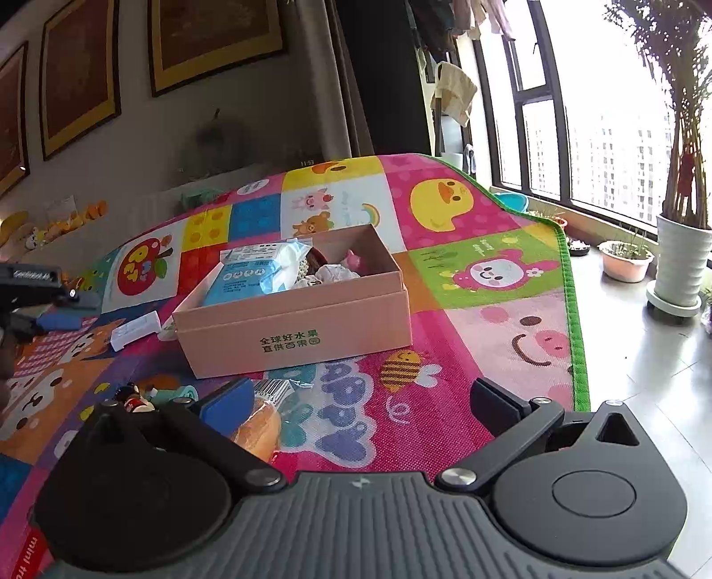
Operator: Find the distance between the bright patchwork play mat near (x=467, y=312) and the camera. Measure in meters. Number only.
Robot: 0.317
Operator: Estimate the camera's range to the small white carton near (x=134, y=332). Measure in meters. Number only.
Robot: 0.356
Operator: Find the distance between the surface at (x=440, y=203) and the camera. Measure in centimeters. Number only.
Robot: 55.0
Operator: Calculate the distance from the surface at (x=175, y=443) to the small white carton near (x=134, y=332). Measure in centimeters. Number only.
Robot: 37.6
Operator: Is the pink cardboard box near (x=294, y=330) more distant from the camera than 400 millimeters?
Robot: no
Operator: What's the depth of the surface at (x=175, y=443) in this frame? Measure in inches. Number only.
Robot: 2.8
